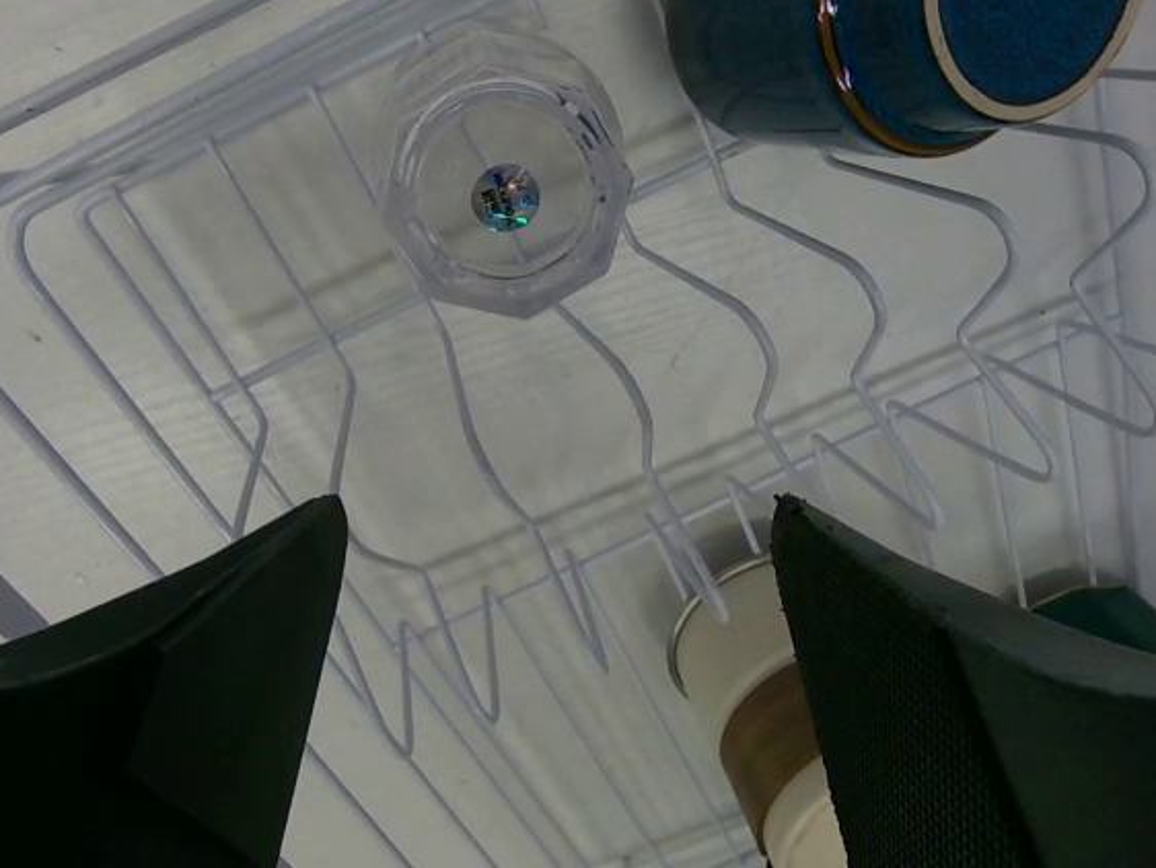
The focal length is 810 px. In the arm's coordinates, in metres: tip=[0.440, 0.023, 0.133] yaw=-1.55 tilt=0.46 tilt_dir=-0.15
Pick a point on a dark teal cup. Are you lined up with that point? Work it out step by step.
Dark teal cup: at (860, 15)
Where the gripper would land: (525, 290)
Gap right in the image ≈ 0.058 m
Gap up in the image ≈ 0.079 m
Image right, in the arm's axes = (cos(yaw), sin(yaw)) = (cos(-1.55), sin(-1.55)) = (0.021, -1.000)
Image up, in the arm's axes = (-sin(yaw), cos(yaw)) = (1.000, 0.021)
Move = gap right · image right + gap up · image up = 0.058 · (0.021, -1.000) + 0.079 · (1.000, 0.021) = (0.080, -0.056) m
Goal = tip + move = (0.440, 0.023) + (0.080, -0.056) = (0.520, -0.033) m
Length of the move = √(0.080² + (-0.056)²) = 0.098 m
Lined up (within 0.02 m)? 0.098 ≥ 0.02, so no
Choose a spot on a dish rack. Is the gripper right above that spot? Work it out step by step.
Dish rack: at (943, 348)
Where the gripper would land: (525, 290)
Gap right in the image ≈ 0.147 m
Gap up in the image ≈ -0.026 m
Image right, in the arm's axes = (cos(yaw), sin(yaw)) = (cos(-1.55), sin(-1.55)) = (0.021, -1.000)
Image up, in the arm's axes = (-sin(yaw), cos(yaw)) = (1.000, 0.021)
Move = gap right · image right + gap up · image up = 0.147 · (0.021, -1.000) + (-0.026) · (1.000, 0.021) = (-0.023, -0.148) m
Goal = tip + move = (0.440, 0.023) + (-0.023, -0.148) = (0.417, -0.125) m
Length of the move = √((-0.023)² + (-0.148)²) = 0.150 m
Lined up (within 0.02 m)? 0.150 ≥ 0.02, so no
